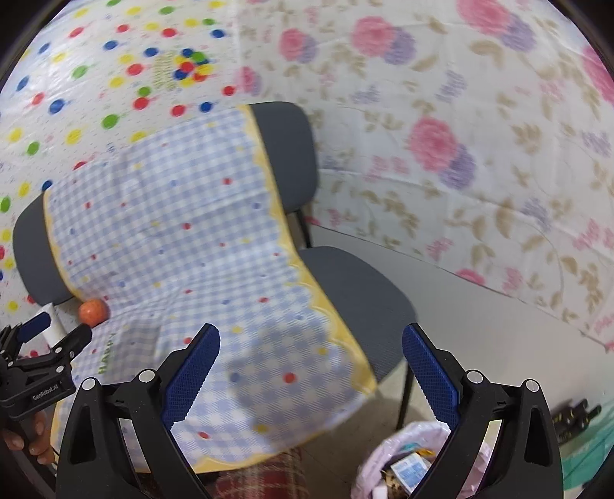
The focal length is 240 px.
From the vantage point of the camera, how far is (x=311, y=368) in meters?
0.279

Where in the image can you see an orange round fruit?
(93, 312)

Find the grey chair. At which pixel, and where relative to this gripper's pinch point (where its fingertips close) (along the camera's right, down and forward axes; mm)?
(357, 284), offset (81, 4, 273)

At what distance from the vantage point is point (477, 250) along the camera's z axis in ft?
1.346

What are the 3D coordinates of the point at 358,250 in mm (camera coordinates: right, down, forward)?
(141, -31, 676)

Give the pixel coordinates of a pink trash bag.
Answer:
(374, 457)

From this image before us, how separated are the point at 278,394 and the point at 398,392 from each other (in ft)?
1.901

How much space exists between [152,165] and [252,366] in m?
0.447

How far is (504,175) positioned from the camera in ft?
0.985

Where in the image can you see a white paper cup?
(53,321)

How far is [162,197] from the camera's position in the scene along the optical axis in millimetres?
419

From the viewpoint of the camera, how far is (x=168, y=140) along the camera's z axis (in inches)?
15.77

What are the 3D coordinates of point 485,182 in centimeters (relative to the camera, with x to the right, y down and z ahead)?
(33.2, -14.9, 33.7)

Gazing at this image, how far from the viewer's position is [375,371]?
271 millimetres

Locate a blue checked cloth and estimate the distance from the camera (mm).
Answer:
(173, 238), 460 mm

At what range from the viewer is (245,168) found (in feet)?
1.539

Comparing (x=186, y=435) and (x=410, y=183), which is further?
(x=410, y=183)

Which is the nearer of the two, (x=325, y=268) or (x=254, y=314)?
(x=254, y=314)

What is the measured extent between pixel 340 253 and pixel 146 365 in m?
0.430

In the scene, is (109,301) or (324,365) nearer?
(324,365)

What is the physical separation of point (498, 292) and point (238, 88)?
984 mm

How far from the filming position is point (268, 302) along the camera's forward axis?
40.4cm
